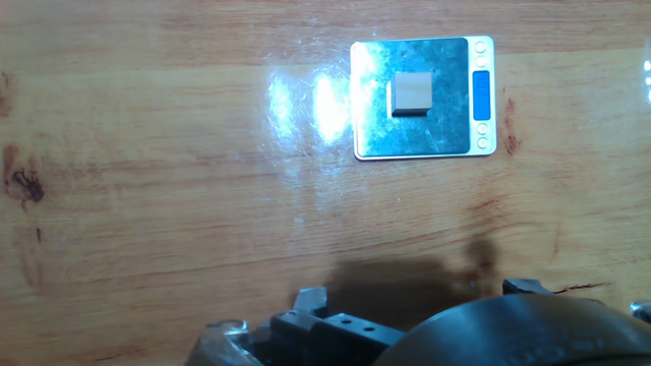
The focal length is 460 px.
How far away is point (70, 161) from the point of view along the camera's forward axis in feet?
1.40

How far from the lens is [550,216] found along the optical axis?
0.43m

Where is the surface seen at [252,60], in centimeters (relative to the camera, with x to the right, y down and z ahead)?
(-7.3, -11.5, 42.3)

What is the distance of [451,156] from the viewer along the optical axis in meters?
0.41

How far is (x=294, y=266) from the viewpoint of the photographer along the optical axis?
428 mm

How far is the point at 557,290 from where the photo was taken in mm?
428

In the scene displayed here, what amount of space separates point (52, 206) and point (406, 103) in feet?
1.10

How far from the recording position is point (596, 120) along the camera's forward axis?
1.391ft

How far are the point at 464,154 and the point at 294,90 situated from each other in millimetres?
164

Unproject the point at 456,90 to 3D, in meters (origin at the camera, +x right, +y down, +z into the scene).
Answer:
(0.109, -0.084, 0.407)

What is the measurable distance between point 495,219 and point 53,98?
42.2cm

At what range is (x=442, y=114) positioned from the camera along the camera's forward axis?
16.05 inches

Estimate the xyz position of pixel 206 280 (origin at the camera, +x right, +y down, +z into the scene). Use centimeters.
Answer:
(-11.6, 8.7, 42.8)

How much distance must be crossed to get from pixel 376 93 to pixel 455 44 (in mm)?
80

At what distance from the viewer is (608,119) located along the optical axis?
16.69 inches

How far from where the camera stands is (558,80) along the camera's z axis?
423mm

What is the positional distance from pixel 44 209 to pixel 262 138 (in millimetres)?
212

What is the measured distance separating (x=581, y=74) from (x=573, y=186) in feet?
0.34
